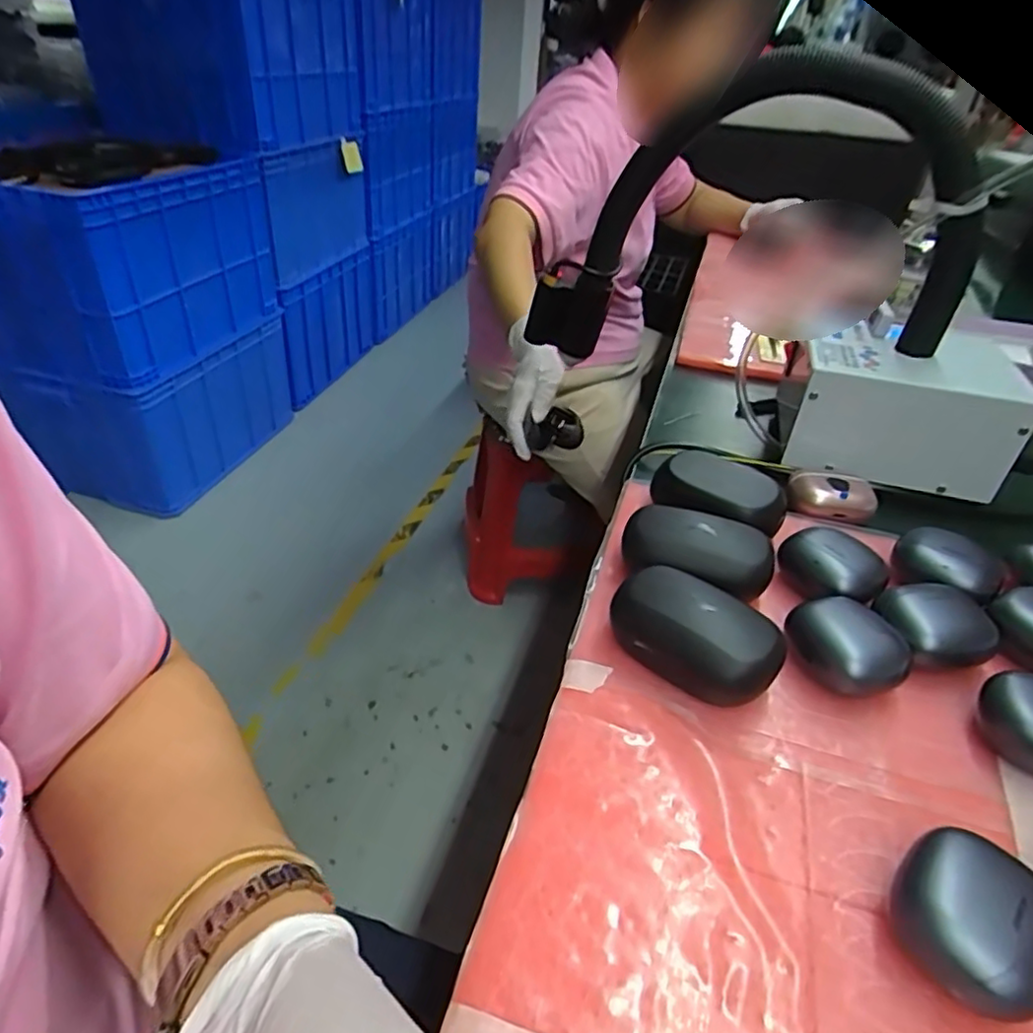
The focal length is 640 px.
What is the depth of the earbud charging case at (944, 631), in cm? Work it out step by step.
Opposite edges: (873, 610), (985, 610)
Physical size ≈ 6.2 cm
Apparent size = 985 − 873 = 112 px
Distance from the camera = focal length × physical size / apparent size = 640 × 6.2 / 112 = 35.4 cm
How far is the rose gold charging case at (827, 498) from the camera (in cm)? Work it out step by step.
Opposite edges: (787, 489), (878, 504)
Physical size ≈ 6.7 cm
Apparent size = √((878 − 787)² + (504 − 489)²) = 92 px
Distance from the camera = focal length × physical size / apparent size = 640 × 6.7 / 92 = 46.6 cm
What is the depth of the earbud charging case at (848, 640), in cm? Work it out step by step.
Opposite edges: (790, 647), (909, 647)
Physical size ≈ 6.2 cm
Apparent size = 909 − 790 = 119 px
Distance from the camera = focal length × physical size / apparent size = 640 × 6.2 / 119 = 33.3 cm
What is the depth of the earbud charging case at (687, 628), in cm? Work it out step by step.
Opposite edges: (616, 591), (774, 681)
Physical size ≈ 9.4 cm
Apparent size = √((774 − 616)² + (681 − 591)²) = 182 px
Distance from the camera = focal length × physical size / apparent size = 640 × 9.4 / 182 = 33.1 cm
